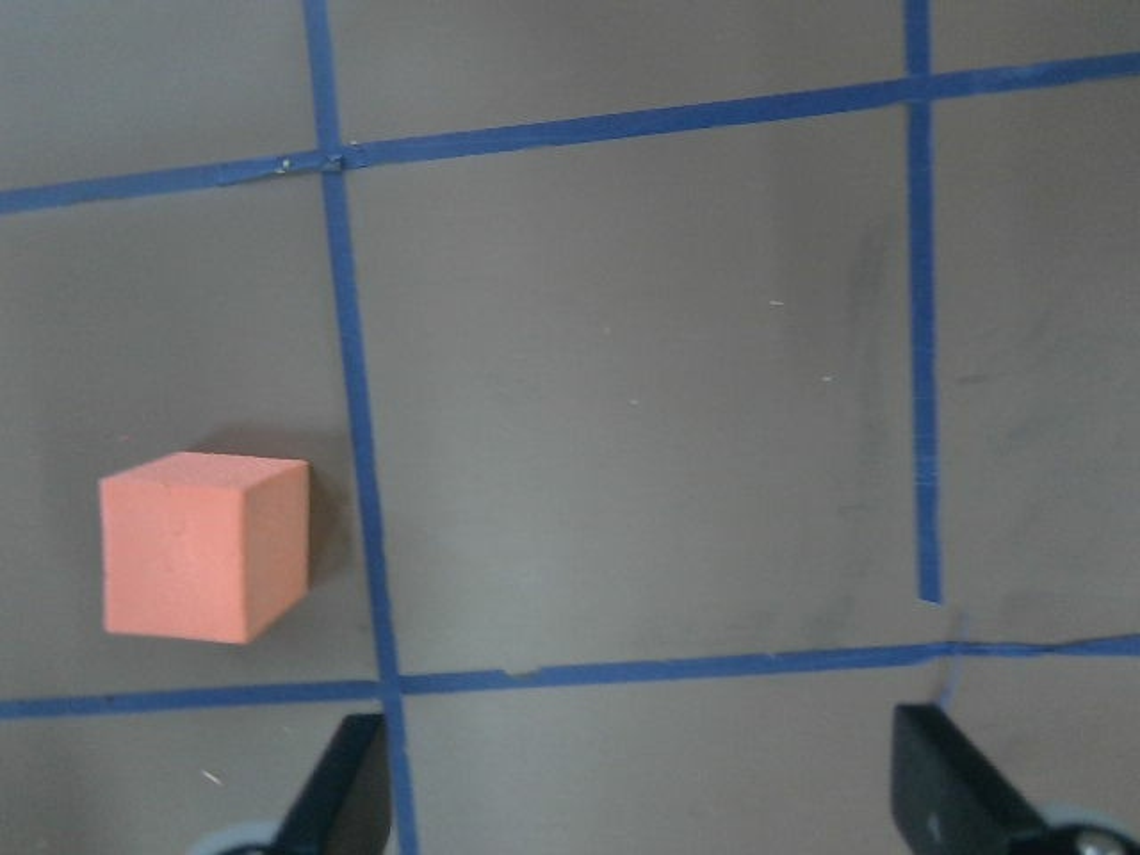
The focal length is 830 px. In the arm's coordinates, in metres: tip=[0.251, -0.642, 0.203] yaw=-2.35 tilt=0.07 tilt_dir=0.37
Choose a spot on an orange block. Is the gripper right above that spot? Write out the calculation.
Orange block: pixel (203, 529)
Spot straight below the gripper: (634, 526)
Gap right in the image ≈ -0.161 m
Gap up in the image ≈ 0.012 m
Image right, in the arm's axes = (cos(yaw), sin(yaw)) = (cos(-2.35), sin(-2.35)) = (-0.703, -0.711)
Image up, in the arm's axes = (-sin(yaw), cos(yaw)) = (0.711, -0.703)
Move = gap right × image right + gap up × image up = -0.161 × (-0.703, -0.711) + 0.012 × (0.711, -0.703) = (0.122, 0.106) m
New position = tip + move = (0.251, -0.642) + (0.122, 0.106) = (0.373, -0.536) m
Distance to move = √(0.122² + 0.106²) = 0.162 m
Lined up (within 0.02 m)? 0.162 ≥ 0.02, so no
